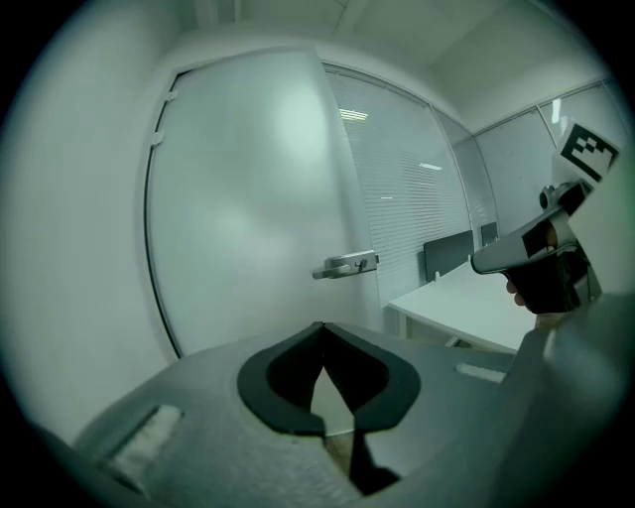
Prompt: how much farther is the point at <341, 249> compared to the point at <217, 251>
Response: around 14.7 centimetres

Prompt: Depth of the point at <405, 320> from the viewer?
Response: around 59.4 centimetres

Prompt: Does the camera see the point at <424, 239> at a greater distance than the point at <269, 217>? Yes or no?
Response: yes

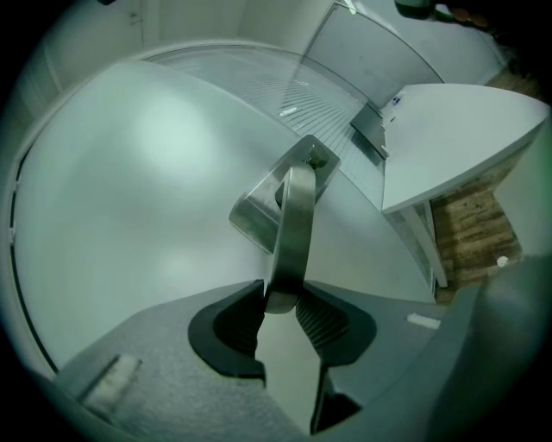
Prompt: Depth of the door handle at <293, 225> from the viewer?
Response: around 8.3 centimetres

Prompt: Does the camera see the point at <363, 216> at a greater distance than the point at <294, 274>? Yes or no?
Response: yes

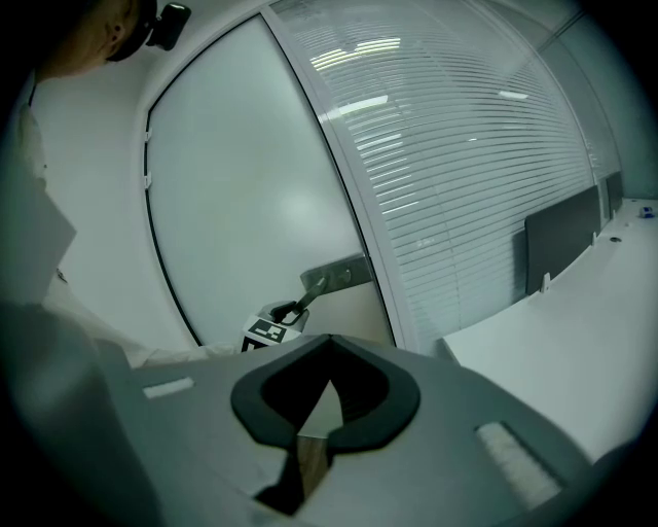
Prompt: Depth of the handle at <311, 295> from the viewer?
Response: around 38.3 centimetres

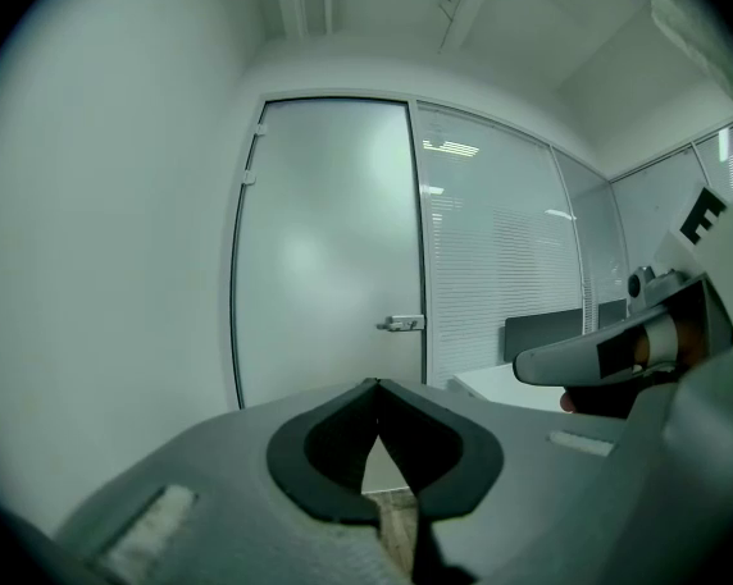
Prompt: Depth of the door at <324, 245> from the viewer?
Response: around 79.0 centimetres

